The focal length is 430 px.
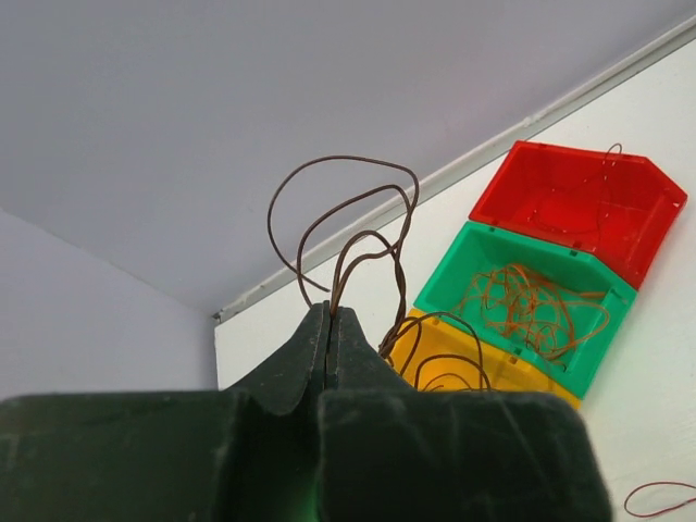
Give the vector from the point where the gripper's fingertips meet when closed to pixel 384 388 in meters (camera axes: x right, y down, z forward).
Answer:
(0.012, 0.006, -0.071)

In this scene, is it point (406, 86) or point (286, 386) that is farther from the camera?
point (406, 86)

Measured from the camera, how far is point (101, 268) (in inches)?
23.87

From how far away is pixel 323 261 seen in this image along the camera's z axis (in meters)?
0.690

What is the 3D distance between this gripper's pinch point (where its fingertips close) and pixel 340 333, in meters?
0.038

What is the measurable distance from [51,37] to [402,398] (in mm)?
523

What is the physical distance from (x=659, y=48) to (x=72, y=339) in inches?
33.23

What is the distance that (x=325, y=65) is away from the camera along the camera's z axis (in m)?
0.495

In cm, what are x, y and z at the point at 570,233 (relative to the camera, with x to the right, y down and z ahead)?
(25.6, -4.0, 49.4)

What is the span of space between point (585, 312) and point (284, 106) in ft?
1.363

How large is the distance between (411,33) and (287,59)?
148 mm

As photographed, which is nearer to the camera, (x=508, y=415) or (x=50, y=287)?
(x=508, y=415)

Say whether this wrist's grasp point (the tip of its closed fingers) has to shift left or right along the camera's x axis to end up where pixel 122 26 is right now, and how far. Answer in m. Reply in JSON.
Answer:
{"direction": "left", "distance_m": 0.218}

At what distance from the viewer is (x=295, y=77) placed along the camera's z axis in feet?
1.625

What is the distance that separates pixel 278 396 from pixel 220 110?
19.53 inches

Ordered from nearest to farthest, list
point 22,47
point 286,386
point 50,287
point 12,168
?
point 286,386 → point 22,47 → point 12,168 → point 50,287

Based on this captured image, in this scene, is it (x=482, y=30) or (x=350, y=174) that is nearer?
(x=482, y=30)

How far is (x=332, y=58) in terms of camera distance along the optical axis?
490 mm

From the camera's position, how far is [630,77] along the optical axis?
567 mm

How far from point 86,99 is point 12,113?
74mm

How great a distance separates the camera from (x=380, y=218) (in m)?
0.676

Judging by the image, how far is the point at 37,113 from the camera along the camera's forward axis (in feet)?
1.471

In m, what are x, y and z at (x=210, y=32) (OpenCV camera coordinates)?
(-0.146, -0.243, 0.435)

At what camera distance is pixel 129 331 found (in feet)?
1.941

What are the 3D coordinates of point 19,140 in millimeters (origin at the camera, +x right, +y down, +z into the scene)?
(-366, -139, 464)

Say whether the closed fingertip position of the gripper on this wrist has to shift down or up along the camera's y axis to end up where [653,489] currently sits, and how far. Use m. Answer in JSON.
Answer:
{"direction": "down", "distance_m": 0.171}

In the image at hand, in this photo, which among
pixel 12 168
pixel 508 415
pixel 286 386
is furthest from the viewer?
pixel 12 168
